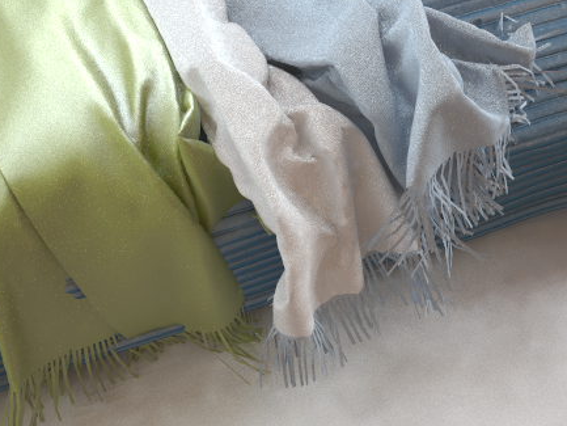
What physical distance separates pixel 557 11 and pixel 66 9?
67cm

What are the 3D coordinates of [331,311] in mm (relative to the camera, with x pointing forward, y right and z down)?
(1475, 59, 115)

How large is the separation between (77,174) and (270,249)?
279 mm

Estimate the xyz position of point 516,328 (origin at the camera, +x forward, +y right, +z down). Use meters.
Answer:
(1.57, 0.30, 0.14)

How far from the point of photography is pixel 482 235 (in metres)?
1.63

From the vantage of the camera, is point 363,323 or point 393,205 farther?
point 363,323

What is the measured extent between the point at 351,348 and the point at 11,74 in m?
0.57

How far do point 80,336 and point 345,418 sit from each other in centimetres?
34

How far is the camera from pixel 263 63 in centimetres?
145

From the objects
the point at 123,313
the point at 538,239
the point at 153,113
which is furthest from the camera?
the point at 538,239

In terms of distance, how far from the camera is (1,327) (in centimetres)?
142

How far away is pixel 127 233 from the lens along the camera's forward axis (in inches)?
56.4

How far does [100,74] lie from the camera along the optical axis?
144 centimetres

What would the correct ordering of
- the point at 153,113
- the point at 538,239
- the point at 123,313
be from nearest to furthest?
the point at 153,113
the point at 123,313
the point at 538,239

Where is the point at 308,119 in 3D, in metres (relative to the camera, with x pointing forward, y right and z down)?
(1.40, 0.03, -0.11)

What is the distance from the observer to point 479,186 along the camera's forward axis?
5.03ft

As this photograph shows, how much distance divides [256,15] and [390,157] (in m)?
0.28

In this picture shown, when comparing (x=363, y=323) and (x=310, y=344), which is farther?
(x=363, y=323)

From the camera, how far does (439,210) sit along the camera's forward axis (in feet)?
5.15

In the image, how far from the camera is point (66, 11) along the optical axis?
1.52 metres

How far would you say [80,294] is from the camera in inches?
58.3

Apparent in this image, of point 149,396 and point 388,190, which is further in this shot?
point 149,396

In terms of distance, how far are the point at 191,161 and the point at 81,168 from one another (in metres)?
0.13
